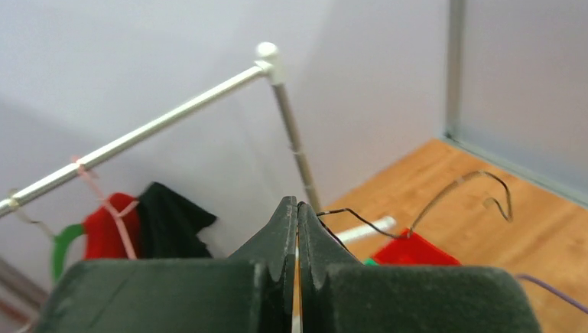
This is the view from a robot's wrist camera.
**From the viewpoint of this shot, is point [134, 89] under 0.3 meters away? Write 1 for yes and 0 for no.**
0

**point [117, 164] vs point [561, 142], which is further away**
point [561, 142]

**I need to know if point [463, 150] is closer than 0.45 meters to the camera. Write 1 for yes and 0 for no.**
0

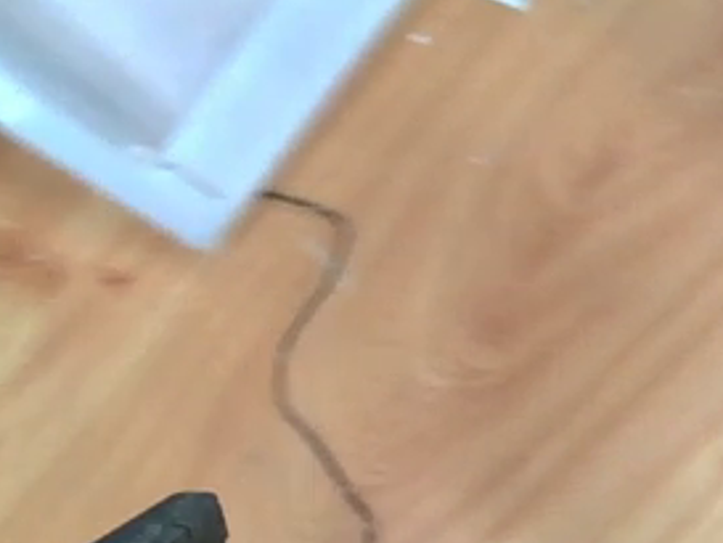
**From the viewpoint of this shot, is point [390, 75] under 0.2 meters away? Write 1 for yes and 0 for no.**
0

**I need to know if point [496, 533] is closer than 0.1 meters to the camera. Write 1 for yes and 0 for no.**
0

